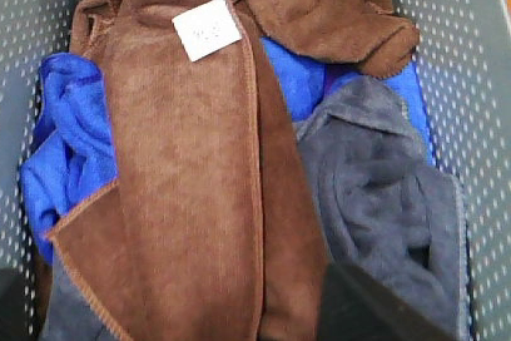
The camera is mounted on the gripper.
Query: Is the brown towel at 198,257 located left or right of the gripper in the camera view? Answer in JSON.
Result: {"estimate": "right"}
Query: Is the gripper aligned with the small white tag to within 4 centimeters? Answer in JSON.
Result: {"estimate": true}
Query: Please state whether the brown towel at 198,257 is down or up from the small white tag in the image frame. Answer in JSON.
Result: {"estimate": "down"}
